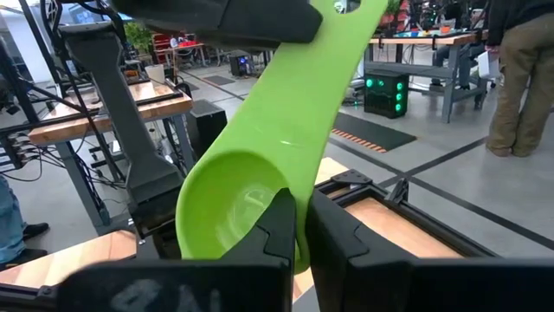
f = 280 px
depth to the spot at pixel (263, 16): 0.11 m
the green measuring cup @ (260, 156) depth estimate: 0.11 m
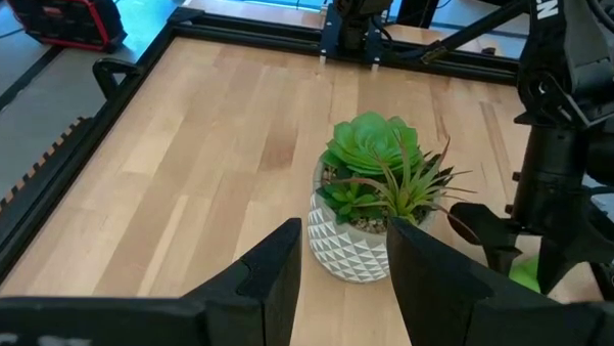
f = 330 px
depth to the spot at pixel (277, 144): 0.53 m
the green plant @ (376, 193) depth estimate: 0.30 m
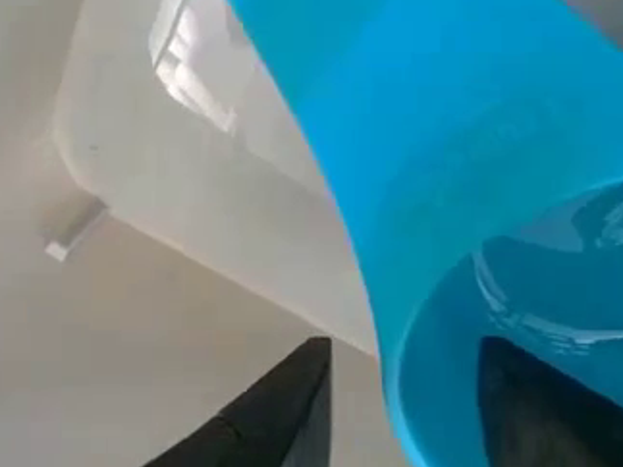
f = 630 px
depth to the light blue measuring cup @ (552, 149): 0.08 m
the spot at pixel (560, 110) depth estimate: 0.08 m
